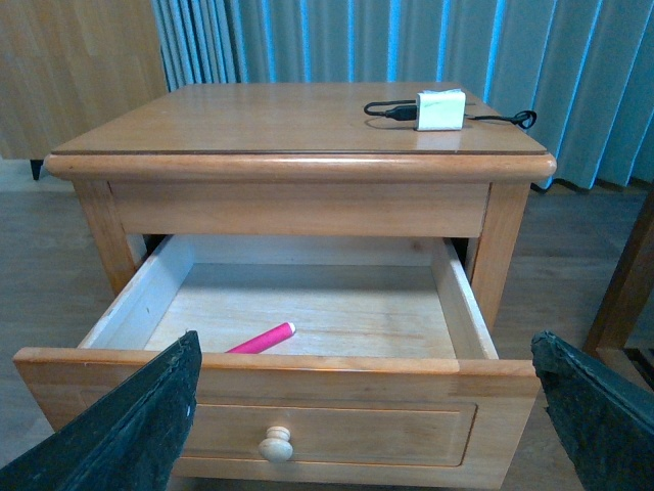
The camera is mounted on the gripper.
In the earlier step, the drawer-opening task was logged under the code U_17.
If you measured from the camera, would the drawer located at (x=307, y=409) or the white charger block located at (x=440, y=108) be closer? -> The drawer.
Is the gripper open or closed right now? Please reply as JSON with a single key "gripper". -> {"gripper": "open"}
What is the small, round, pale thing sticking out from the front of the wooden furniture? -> A drawer knob
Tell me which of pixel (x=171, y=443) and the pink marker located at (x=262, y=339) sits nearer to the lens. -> Pixel (x=171, y=443).
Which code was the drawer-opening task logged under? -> The drawer-opening task was logged under the code U_17.
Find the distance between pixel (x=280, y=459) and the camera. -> 30.2 centimeters.
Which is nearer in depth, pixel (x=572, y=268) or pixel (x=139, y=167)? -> Pixel (x=139, y=167).
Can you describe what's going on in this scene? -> A piece of wooden furniture stands on a grey floor with its drawer pulled open, and a pink stick-shaped item lies inside. A white block with black cable ends beside it sits on top. Blue curtains hang behind, and dark gripper fingers show at the lower left and right.
